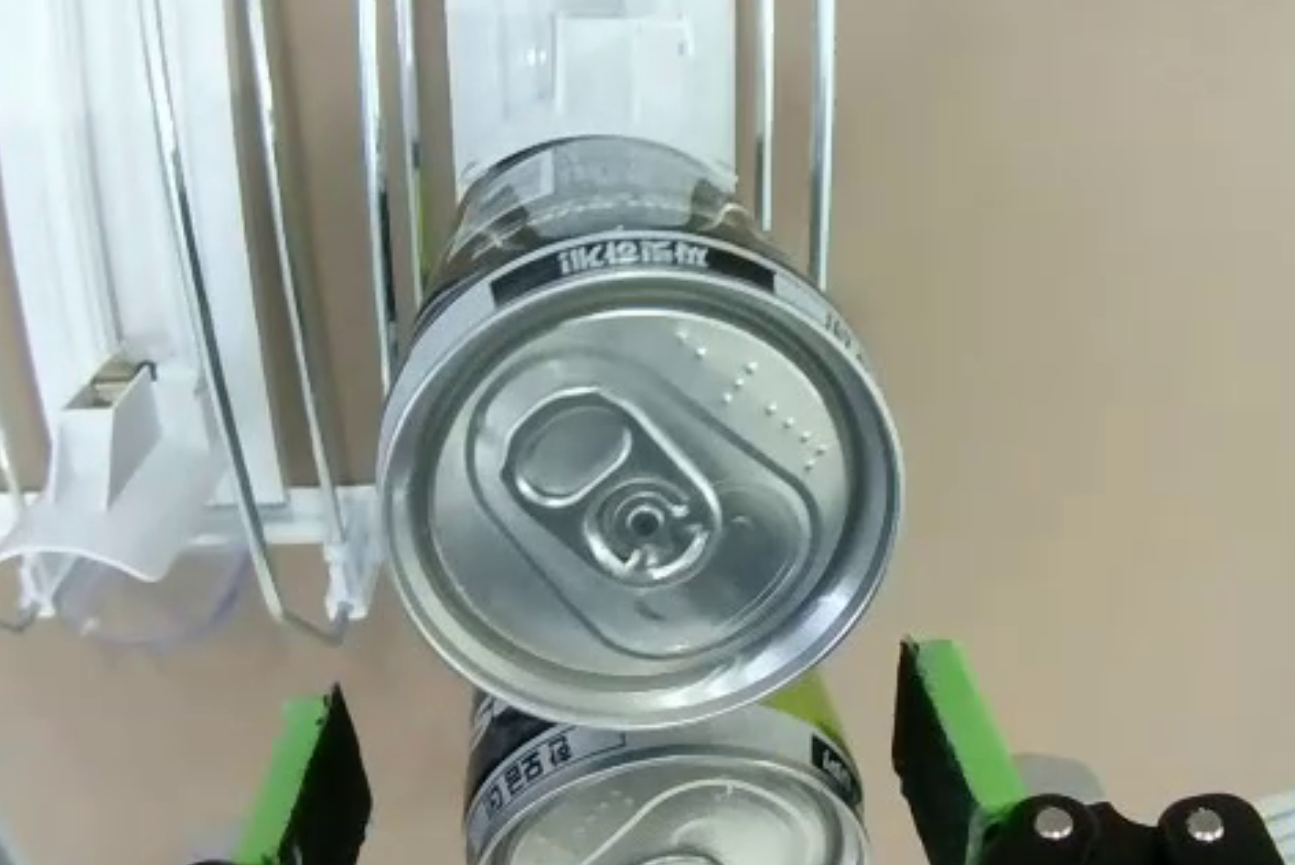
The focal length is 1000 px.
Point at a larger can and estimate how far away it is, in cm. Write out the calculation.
Location: (643, 459)
Endpoints: (407, 356), (892, 540)
Size in pixels = sqrt((892 - 407)**2 + (540 - 356)**2) = 519 px
Real size ~ 5.4 cm
Distance = focal length * real size / size in pixels = 1000 * 5.4 / 519 = 10.4 cm
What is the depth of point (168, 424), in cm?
24.0
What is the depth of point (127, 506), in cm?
20.2
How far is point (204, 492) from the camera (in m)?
0.226
